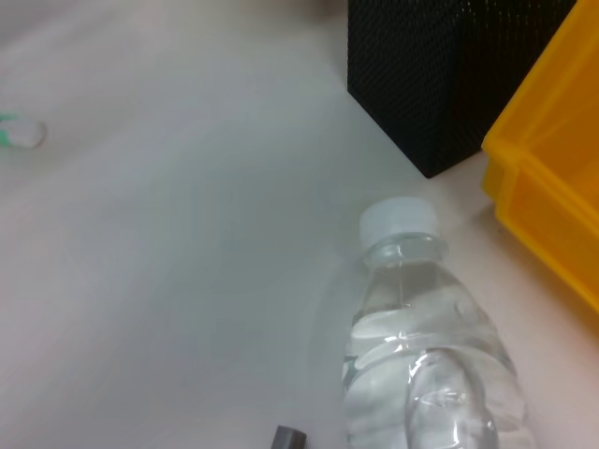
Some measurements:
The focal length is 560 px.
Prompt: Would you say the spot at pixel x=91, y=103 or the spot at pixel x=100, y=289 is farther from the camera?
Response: the spot at pixel x=91, y=103

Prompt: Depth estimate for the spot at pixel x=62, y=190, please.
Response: 0.283m

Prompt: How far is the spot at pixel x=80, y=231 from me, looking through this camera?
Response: 0.270m

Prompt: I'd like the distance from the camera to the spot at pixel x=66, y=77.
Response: 0.322m

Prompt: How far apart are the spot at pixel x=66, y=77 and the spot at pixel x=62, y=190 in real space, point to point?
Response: 0.078m

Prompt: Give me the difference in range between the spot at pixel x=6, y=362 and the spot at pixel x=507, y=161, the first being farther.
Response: 0.042m

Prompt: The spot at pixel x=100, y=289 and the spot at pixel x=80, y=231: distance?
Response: 0.034m

